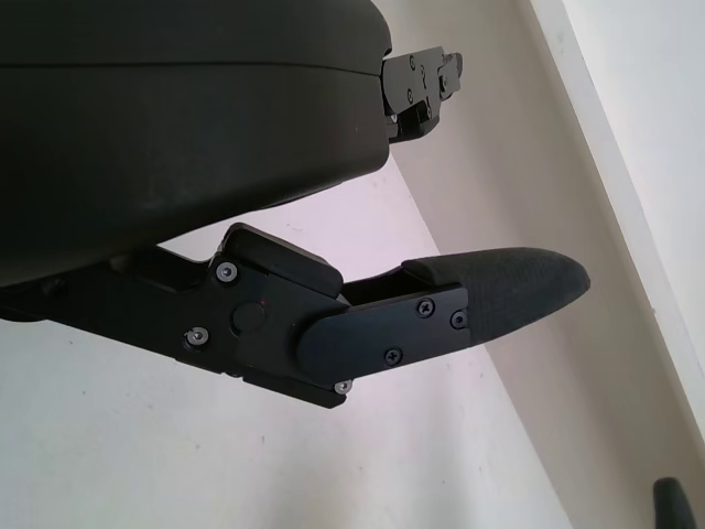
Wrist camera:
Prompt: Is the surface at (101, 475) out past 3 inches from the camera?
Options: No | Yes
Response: Yes

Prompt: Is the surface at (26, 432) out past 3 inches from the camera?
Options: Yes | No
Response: Yes

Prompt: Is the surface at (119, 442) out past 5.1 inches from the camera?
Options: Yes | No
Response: Yes

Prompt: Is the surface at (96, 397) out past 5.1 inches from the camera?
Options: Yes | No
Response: Yes

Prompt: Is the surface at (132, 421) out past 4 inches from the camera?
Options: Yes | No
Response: Yes

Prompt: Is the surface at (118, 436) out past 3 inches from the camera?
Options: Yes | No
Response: Yes

